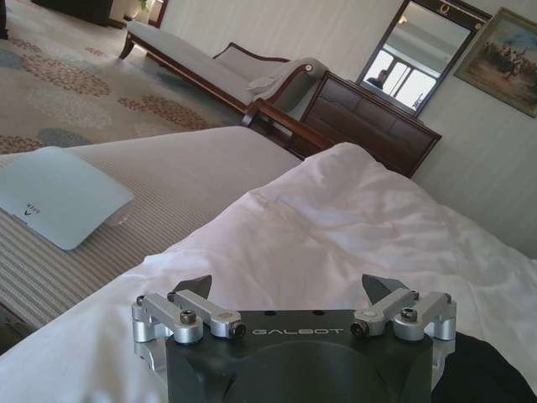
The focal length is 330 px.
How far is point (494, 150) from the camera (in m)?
3.111
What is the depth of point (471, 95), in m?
3.057
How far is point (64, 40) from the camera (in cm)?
286.8
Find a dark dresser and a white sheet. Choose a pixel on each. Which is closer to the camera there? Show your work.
Dark dresser: at (344, 111), depth ≈ 299.1 cm
White sheet: at (291, 247), depth ≈ 46.2 cm
Depths: 46.2 < 299.1
Closer: white sheet
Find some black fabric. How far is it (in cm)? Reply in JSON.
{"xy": [478, 375], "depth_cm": 44.5}
